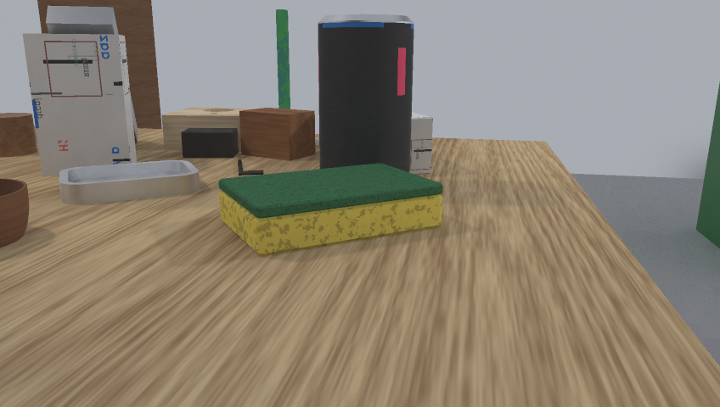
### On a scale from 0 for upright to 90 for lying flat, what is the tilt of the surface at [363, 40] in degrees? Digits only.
0

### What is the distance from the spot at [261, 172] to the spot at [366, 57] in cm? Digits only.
15

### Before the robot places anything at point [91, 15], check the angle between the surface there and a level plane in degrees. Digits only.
44

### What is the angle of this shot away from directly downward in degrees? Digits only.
75

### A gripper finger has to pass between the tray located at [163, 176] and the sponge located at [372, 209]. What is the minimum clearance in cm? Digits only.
8

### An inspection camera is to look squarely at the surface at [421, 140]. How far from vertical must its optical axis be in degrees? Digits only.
90

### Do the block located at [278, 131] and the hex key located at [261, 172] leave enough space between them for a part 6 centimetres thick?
no

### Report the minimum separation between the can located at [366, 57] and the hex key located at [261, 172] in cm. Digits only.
6

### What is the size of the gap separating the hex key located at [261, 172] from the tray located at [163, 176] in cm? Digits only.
4

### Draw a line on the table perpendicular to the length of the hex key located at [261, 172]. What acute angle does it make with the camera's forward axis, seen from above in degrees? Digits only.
78

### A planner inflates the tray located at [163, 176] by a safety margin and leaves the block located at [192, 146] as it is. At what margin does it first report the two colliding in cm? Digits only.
8

